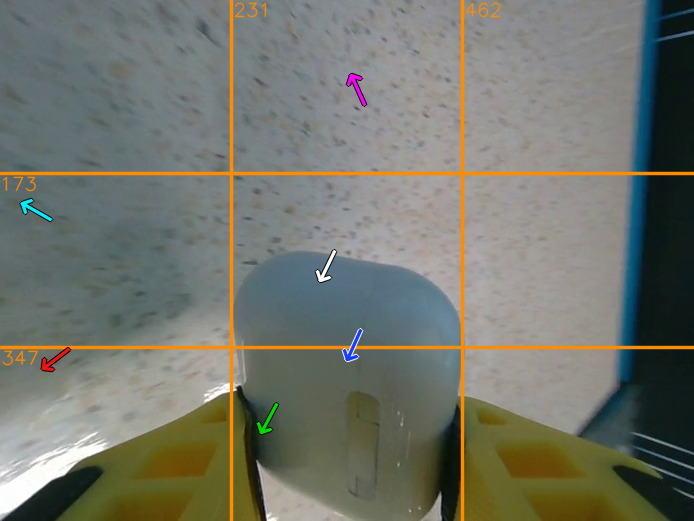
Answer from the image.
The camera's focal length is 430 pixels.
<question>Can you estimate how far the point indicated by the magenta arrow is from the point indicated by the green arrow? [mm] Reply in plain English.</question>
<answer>roughly 125mm</answer>
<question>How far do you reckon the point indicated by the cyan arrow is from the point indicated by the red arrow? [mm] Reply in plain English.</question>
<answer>About 40mm.</answer>
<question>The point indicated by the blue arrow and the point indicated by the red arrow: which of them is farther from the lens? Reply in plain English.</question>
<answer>Looks like the point indicated by the red arrow.</answer>
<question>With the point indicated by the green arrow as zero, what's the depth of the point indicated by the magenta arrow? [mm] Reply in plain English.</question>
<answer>by 67mm</answer>
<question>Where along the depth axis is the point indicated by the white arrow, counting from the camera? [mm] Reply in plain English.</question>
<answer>Roughly 77mm.</answer>
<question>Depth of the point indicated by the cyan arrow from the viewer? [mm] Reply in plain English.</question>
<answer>About 96mm.</answer>
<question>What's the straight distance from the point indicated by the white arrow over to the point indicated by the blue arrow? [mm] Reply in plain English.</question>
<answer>It comes to 15mm.</answer>
